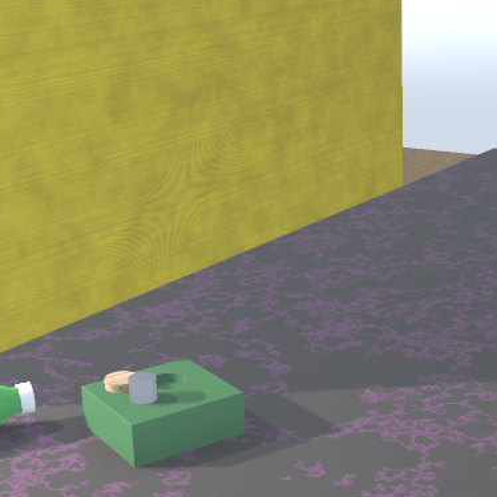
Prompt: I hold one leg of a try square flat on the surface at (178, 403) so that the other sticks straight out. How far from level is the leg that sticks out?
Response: 89°

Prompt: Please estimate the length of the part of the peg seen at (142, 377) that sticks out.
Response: 2.2 centimeters

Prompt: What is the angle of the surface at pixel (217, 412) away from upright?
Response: 0°

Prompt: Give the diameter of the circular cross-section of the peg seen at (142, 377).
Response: 2.6 centimeters

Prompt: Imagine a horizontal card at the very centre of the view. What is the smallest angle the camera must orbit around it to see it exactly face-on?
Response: 73°

